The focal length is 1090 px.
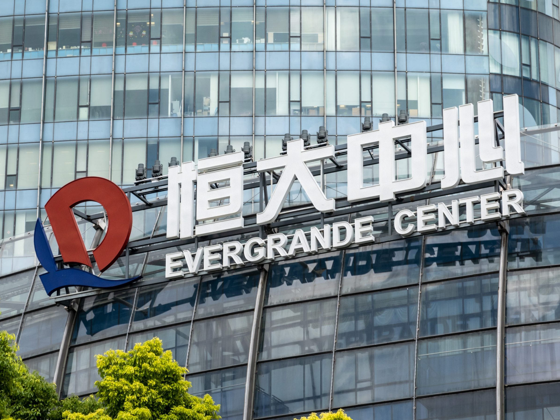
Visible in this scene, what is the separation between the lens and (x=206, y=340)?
146 feet

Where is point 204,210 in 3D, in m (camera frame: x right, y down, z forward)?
(-3.22, 0.02, 46.22)

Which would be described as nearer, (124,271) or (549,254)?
(549,254)

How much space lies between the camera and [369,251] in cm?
4446

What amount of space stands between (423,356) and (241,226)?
383 inches

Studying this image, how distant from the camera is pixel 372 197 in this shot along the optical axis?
44.0m

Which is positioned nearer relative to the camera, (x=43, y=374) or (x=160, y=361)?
(x=160, y=361)

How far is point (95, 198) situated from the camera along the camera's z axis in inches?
1920

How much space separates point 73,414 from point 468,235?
55.2 ft

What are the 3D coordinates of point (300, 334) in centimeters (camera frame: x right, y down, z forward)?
(82, 495, 4315)

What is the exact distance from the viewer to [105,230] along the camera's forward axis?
166 feet

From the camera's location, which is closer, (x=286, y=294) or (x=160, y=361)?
(x=160, y=361)

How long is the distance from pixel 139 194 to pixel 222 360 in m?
10.3

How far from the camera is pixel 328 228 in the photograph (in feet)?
144

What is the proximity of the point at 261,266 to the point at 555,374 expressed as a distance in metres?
12.9

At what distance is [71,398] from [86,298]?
28.6 ft

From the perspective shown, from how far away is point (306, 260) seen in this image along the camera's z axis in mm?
45216

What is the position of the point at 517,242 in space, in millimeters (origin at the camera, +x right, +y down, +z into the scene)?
(9222, 1262, 42211)

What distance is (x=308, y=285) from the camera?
146 ft

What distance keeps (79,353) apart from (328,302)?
11.5 metres

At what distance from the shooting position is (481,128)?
4328cm
